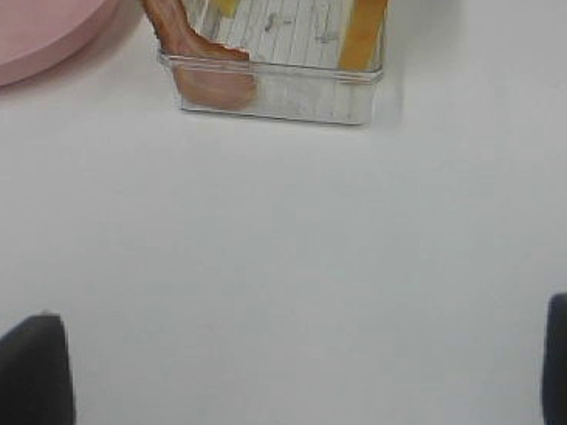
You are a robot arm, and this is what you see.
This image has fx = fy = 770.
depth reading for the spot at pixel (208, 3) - 51.9 cm
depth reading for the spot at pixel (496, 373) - 37.9 cm
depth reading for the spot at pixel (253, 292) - 40.6 cm
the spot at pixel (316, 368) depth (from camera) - 38.1 cm
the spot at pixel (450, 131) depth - 47.2 cm
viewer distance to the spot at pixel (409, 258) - 41.8 cm
